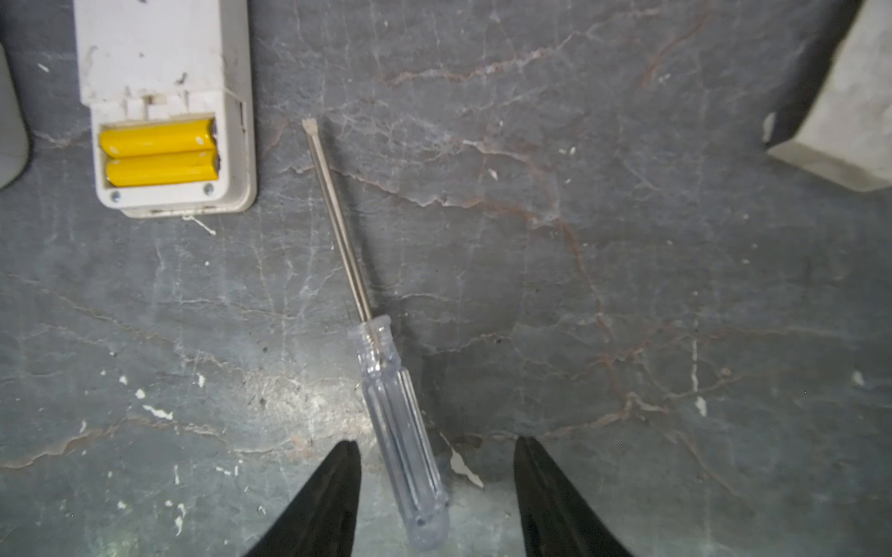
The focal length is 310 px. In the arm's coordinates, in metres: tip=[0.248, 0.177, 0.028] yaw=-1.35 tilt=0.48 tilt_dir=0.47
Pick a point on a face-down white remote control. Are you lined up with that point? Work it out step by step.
Face-down white remote control: pixel (164, 58)
Going straight down, the gripper lands at: (440, 421)
Offset right in the image: about -0.090 m
Offset up in the image: about 0.120 m
Image right, in the arm's axes = (cos(yaw), sin(yaw)) = (cos(-1.35), sin(-1.35)) = (0.219, -0.976)
Image up, in the arm's axes = (-sin(yaw), cos(yaw)) = (0.976, 0.219)
Move = offset right * image right + offset up * image up = -0.090 * (0.219, -0.976) + 0.120 * (0.976, 0.219) = (0.097, 0.114) m
New position = tip + move = (0.248, 0.177) + (0.097, 0.114) = (0.345, 0.291) m
Distance to move = sqrt(0.097^2 + 0.114^2) = 0.150 m
Lined up (within 0.02 m)? 0.150 >= 0.02, so no
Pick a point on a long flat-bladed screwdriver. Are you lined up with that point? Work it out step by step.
Long flat-bladed screwdriver: pixel (372, 332)
Going straight down, the gripper lands at: (440, 421)
Offset right in the image: about -0.025 m
Offset up in the image: about 0.031 m
Image right, in the arm's axes = (cos(yaw), sin(yaw)) = (cos(-1.35), sin(-1.35)) = (0.219, -0.976)
Image up, in the arm's axes = (-sin(yaw), cos(yaw)) = (0.976, 0.219)
Move = offset right * image right + offset up * image up = -0.025 * (0.219, -0.976) + 0.031 * (0.976, 0.219) = (0.025, 0.031) m
New position = tip + move = (0.248, 0.177) + (0.025, 0.031) = (0.273, 0.208) m
Distance to move = sqrt(0.025^2 + 0.031^2) = 0.040 m
Lined up (within 0.02 m)? 0.040 >= 0.02, so no
